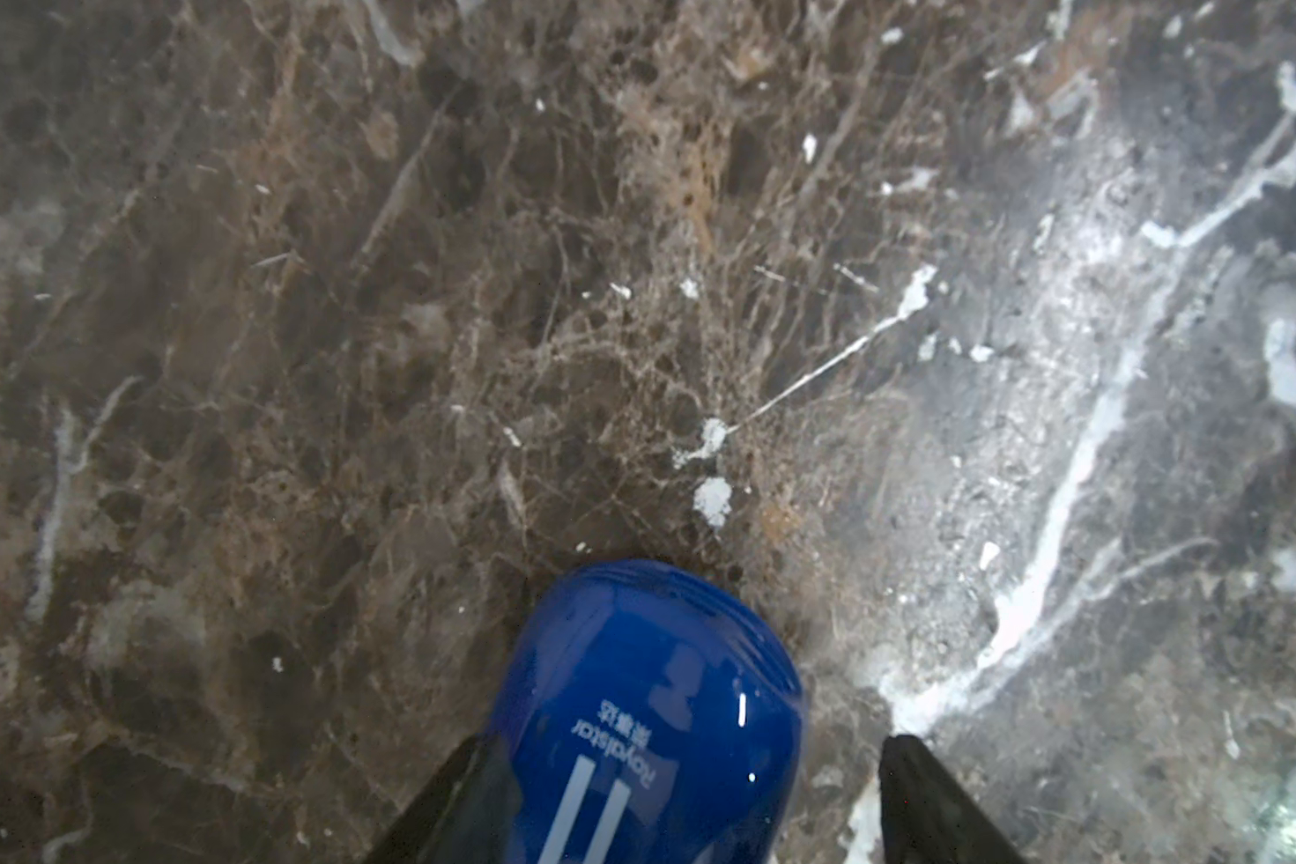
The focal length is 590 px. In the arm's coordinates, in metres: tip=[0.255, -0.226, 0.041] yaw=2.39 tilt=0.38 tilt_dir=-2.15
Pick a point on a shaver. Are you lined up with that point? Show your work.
Shaver: pixel (642, 668)
Going straight down, the gripper lands at: (693, 758)
Gap right in the picture ≈ -0.009 m
Gap up in the picture ≈ 0.012 m
Picture right, in the arm's axes = (cos(yaw), sin(yaw)) = (cos(2.39), sin(2.39)) = (-0.731, 0.683)
Picture up, in the arm's axes = (-sin(yaw), cos(yaw)) = (-0.683, -0.731)
Move = gap right × picture right + gap up × picture up = -0.009 × (-0.731, 0.683) + 0.012 × (-0.683, -0.731) = (-0.002, -0.015) m
Goal = tip + move = (0.255, -0.226) + (-0.002, -0.015) = (0.253, -0.241) m
Length of the move = √((-0.002)² + (-0.015)²) = 0.015 m
Lined up (within 0.02 m)? 0.015 < 0.02, so yes
